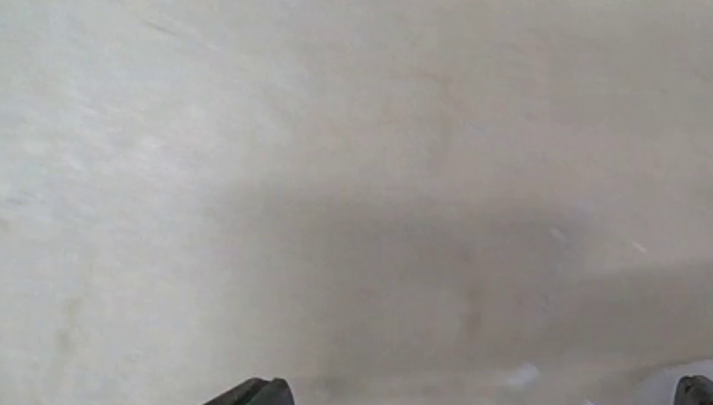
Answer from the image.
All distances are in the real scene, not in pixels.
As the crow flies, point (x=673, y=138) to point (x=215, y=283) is 0.113 metres.
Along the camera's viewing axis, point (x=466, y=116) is 0.174 metres out.
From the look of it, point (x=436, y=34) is 0.172 metres from the camera.
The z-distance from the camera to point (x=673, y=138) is 0.173 metres.
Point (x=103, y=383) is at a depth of 0.182 metres.
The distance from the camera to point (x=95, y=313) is 0.180 metres.
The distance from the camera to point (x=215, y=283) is 0.179 metres.
